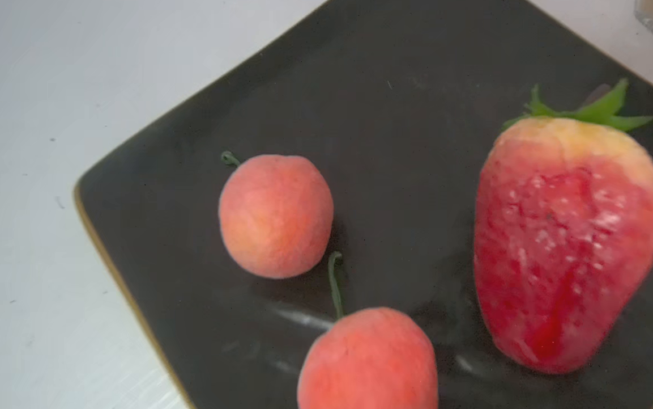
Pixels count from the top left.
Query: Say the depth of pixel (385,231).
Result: Measured from the camera, pixel (385,231) is 15.3 cm away.
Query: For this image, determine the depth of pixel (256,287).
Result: Pixel (256,287) appears at a camera distance of 15.3 cm.
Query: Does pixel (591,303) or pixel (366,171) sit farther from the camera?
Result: Checking pixel (591,303) against pixel (366,171), the farther from the camera turns out to be pixel (366,171).
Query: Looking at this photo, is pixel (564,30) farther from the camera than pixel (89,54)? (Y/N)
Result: N.
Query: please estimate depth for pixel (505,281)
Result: From where the picture was taken, pixel (505,281) is about 11.0 cm away.
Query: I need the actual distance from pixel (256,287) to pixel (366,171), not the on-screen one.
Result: The distance of pixel (256,287) from pixel (366,171) is about 6.5 cm.
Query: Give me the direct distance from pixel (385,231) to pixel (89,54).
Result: The direct distance between pixel (385,231) and pixel (89,54) works out to 20.6 cm.
